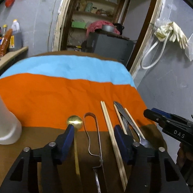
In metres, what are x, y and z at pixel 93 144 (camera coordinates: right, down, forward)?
(-0.005, 0.076, 0.132)

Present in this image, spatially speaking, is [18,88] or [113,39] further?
[113,39]

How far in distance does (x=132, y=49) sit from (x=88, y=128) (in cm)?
121.6

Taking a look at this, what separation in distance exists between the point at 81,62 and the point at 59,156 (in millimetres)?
313

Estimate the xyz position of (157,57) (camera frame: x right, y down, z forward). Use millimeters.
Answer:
(535, -357, 625)

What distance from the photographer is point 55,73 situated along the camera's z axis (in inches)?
9.53

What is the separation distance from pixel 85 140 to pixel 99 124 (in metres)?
0.044

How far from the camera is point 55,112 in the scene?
158 mm

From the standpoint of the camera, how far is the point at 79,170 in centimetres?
9.6

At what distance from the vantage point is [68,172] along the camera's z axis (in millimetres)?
89

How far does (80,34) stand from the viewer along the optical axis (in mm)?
1529

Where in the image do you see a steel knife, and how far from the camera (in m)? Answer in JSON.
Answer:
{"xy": [121, 112], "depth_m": 0.202}

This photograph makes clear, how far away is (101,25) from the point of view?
47.14 inches

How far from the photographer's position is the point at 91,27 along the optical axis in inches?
50.87

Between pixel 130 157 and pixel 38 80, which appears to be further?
pixel 38 80

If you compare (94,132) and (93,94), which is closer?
(94,132)

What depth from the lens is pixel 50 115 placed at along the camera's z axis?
150 mm

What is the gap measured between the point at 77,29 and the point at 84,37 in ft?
0.750
